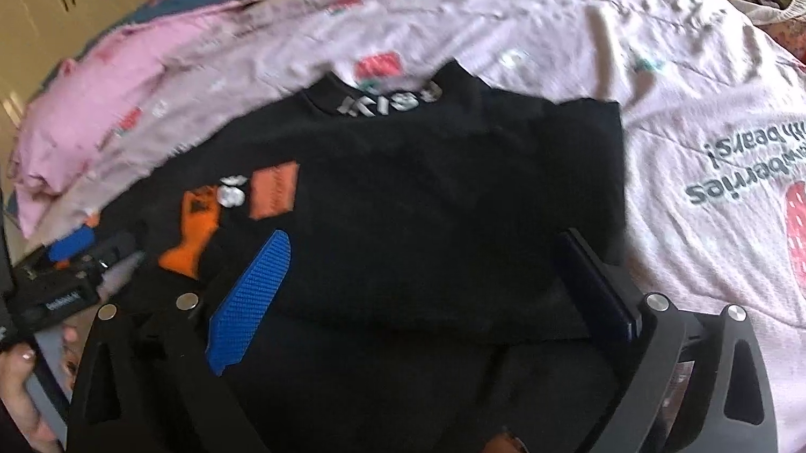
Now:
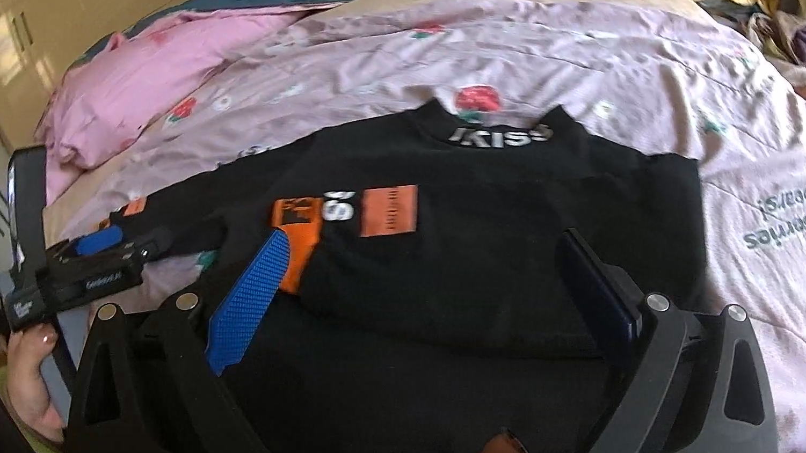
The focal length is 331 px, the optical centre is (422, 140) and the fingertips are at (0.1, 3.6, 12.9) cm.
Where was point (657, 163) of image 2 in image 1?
[564, 110]
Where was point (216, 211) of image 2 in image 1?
[141, 213]
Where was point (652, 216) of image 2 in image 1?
[552, 173]
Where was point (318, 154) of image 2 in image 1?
[223, 144]
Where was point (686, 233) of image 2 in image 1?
[598, 191]
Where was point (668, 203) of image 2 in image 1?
[577, 155]
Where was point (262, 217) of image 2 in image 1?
[176, 212]
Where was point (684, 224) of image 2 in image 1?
[596, 180]
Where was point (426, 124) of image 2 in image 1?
[318, 98]
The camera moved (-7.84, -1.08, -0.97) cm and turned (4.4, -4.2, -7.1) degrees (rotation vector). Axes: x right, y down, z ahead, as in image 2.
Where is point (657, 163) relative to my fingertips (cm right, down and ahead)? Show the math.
Same point in image 1: (564, 110)
Lens distortion: too large to triangulate
Depth ≈ 23.3 cm
Right of the camera ≈ 20.4 cm
Down from the camera ≈ 2.0 cm
Offset = (right, down, depth) - fingertips = (20.4, 2.0, 23.3) - (0.1, 3.6, 12.9) = (20.3, -1.6, 10.4) cm
Would the fingertips close on that exact spot? no
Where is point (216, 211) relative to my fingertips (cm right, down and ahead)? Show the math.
Same point in image 1: (141, 213)
Lens distortion: too large to triangulate
Depth ≈ 26.4 cm
Right of the camera ≈ -19.5 cm
Down from the camera ≈ 6.7 cm
Offset = (right, down, depth) - fingertips = (-19.5, 6.7, 26.4) - (0.1, 3.6, 12.9) = (-19.6, 3.1, 13.5) cm
Would the fingertips close on that exact spot? no
